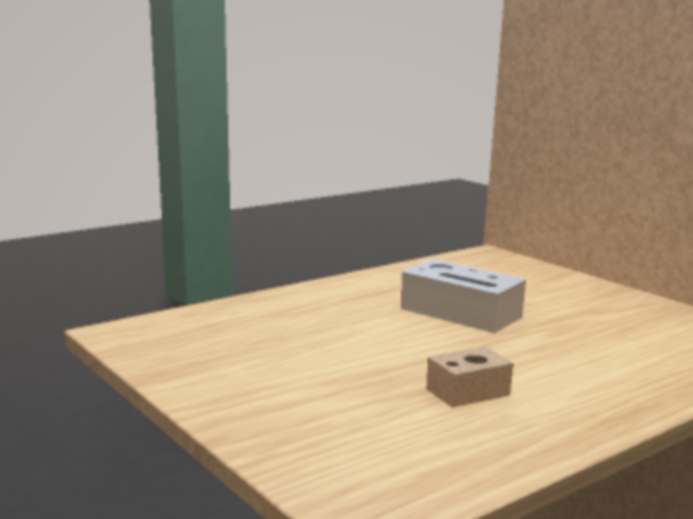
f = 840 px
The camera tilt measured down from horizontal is 16 deg.
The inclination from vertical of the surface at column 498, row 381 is 0 deg.
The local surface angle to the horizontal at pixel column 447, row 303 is 90 deg.
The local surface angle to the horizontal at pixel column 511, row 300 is 89 deg.
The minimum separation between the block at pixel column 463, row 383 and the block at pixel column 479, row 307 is 18.1 centimeters.
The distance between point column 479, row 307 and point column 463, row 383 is 29.4 centimeters.
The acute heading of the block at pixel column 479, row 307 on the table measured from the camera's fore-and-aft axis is 53 deg.
